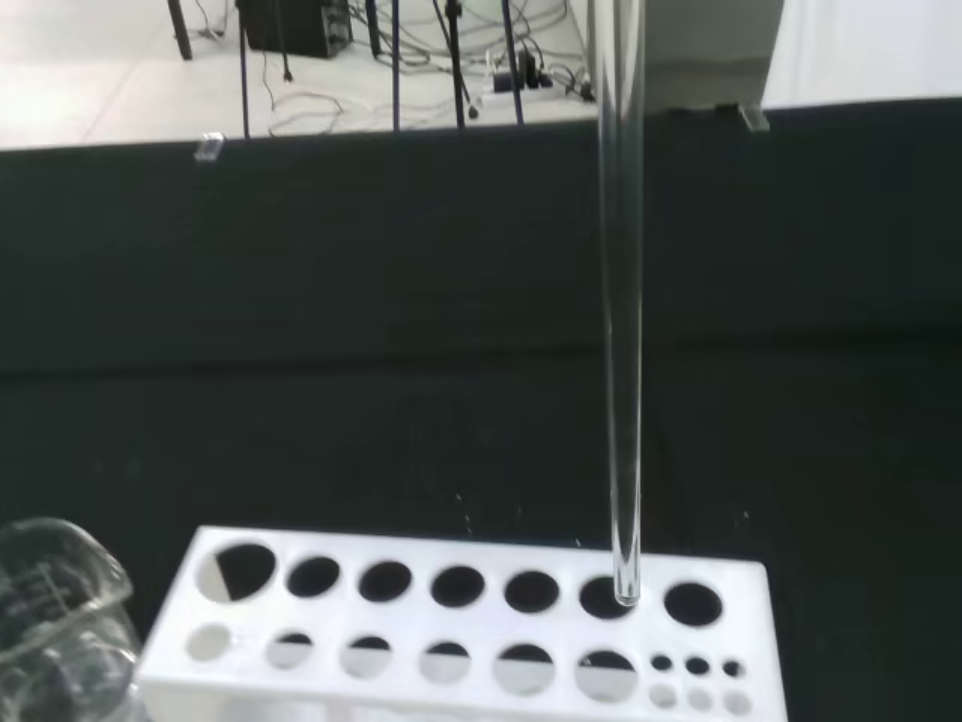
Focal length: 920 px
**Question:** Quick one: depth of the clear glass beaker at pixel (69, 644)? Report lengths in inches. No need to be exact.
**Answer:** 14

